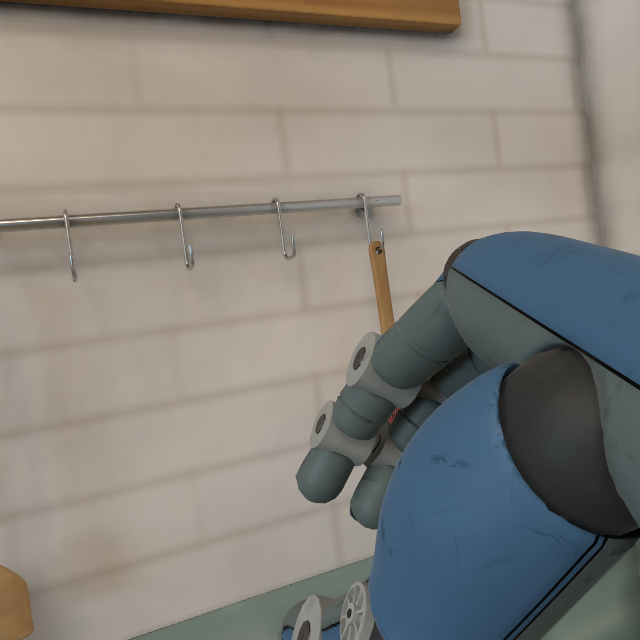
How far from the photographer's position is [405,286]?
2.243ft

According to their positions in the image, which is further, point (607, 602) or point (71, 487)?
point (607, 602)

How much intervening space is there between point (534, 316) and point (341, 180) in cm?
54.9

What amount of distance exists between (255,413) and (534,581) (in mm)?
512

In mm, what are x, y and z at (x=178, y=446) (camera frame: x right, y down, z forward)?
(-146, 130, 576)

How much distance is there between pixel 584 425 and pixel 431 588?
0.050m

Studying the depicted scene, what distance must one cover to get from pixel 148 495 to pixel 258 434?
126 mm

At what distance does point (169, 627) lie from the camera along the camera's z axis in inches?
22.36

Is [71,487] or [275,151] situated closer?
[71,487]

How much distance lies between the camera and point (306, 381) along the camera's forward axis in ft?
2.072

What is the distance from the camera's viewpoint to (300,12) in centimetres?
61.1

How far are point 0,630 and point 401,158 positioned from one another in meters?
0.619

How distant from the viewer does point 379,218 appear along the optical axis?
0.671m

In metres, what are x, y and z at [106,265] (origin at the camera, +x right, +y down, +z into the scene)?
(-0.211, -0.054, 0.553)

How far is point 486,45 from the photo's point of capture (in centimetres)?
73.8

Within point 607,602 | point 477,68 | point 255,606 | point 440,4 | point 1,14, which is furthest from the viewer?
point 607,602

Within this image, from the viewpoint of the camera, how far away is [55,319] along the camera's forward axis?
0.534 meters

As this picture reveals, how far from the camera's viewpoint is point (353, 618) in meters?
0.145

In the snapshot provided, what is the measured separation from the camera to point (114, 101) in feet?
1.832

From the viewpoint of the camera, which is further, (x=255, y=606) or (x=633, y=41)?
(x=633, y=41)

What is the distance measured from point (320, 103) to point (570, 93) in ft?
1.283

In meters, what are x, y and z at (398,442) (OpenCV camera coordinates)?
(0.038, 0.060, 0.273)

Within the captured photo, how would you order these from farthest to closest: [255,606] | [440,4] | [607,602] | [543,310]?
1. [607,602]
2. [440,4]
3. [255,606]
4. [543,310]
